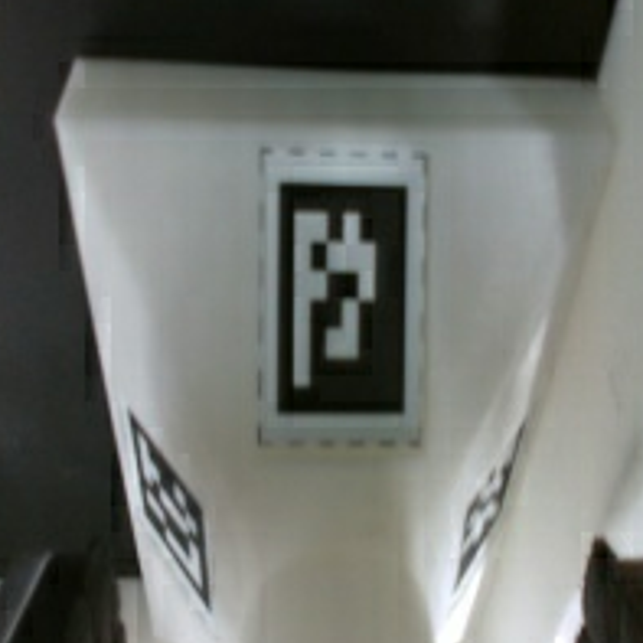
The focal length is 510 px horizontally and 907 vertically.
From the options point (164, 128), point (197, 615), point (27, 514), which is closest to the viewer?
point (164, 128)

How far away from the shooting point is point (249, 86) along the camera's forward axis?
3.17 inches

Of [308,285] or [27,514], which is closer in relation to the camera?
[308,285]

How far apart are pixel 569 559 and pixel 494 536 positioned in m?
0.021

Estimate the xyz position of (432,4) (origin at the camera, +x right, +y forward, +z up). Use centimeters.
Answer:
(1.7, 8.0, 2.8)

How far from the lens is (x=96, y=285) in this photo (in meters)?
0.083

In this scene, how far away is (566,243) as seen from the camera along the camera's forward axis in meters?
0.083

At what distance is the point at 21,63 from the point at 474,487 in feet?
0.278

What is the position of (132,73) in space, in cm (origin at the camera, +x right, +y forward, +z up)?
(-2.9, 8.0, 2.2)

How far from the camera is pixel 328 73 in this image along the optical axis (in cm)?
8.3

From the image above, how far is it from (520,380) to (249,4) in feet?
0.186

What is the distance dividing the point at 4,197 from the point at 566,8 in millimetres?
97

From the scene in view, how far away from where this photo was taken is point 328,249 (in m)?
0.079

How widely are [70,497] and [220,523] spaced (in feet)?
0.187

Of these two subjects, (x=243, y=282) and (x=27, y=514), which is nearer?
(x=243, y=282)

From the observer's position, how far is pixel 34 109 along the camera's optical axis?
0.280 feet

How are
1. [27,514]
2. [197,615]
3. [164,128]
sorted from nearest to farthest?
[164,128] → [197,615] → [27,514]

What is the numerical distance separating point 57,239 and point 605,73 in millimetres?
97

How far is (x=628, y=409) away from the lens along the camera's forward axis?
78 millimetres

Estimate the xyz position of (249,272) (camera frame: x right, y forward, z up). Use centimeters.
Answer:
(-1.1, 7.9, 0.4)

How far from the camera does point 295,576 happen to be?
84mm

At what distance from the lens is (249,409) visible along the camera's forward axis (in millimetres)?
82
